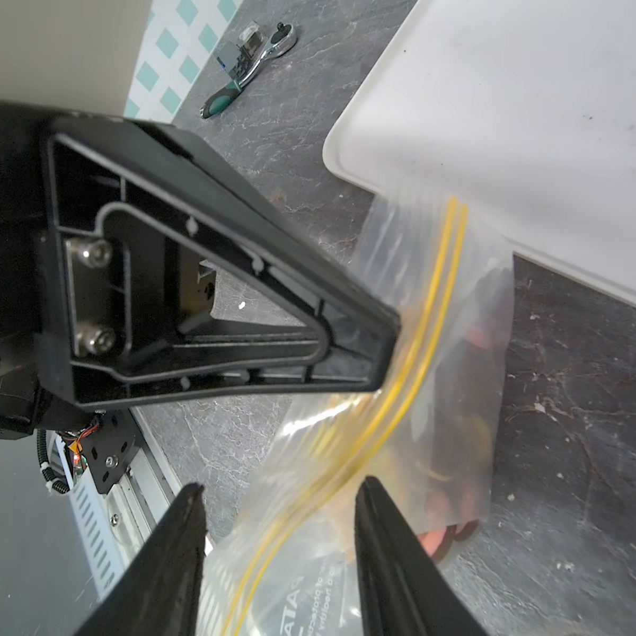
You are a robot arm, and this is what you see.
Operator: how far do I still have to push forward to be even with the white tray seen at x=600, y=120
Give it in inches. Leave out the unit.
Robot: 7.2
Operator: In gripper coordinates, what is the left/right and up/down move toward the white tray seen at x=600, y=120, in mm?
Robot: 199 right; 86 up
